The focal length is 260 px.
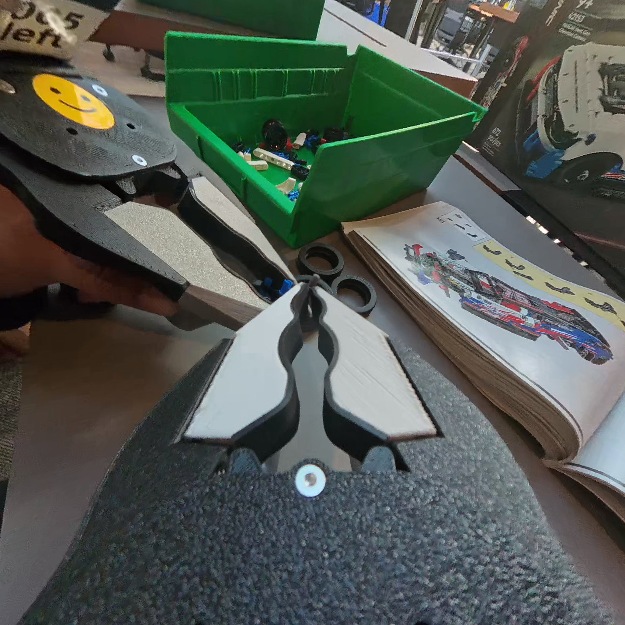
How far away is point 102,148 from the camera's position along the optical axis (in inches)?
4.30

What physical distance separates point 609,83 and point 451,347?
1.480 ft

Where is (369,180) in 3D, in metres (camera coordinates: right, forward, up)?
(0.054, 0.249, 0.126)

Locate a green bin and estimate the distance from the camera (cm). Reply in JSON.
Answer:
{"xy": [372, 182], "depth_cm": 25.6}

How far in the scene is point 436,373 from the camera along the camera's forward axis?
0.082 metres

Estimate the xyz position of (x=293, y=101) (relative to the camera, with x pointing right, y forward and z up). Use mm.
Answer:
(-26, 353, 284)

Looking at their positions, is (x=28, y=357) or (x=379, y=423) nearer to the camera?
(x=379, y=423)

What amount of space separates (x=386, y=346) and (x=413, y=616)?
2.52 inches

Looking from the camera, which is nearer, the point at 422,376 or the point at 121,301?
the point at 422,376

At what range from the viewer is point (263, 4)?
15.00 inches

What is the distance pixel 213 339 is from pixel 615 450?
28.2cm

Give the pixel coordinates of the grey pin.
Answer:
(316, 279)

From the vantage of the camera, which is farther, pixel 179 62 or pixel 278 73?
pixel 278 73

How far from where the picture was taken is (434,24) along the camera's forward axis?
142.71 inches

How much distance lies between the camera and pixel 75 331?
0.573 feet

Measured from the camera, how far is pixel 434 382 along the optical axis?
7.8 cm

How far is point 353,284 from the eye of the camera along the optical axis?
0.240m

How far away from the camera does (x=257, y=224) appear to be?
0.891 ft

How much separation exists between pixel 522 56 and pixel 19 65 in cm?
63.9
